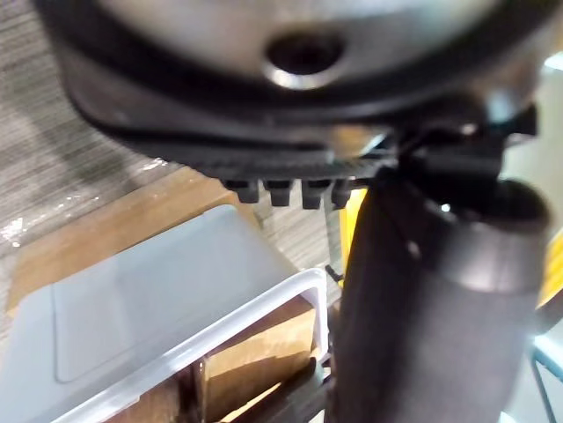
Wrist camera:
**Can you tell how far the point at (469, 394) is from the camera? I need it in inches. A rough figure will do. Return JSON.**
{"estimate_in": 2}

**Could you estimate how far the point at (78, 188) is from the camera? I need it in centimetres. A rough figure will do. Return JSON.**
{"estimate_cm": 65}

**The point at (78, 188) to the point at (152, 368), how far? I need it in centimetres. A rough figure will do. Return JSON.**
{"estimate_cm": 54}

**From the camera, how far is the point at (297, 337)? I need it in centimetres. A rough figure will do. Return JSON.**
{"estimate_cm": 45}

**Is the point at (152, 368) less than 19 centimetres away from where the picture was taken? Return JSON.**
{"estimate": false}

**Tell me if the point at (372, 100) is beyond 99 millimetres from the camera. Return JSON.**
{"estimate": false}

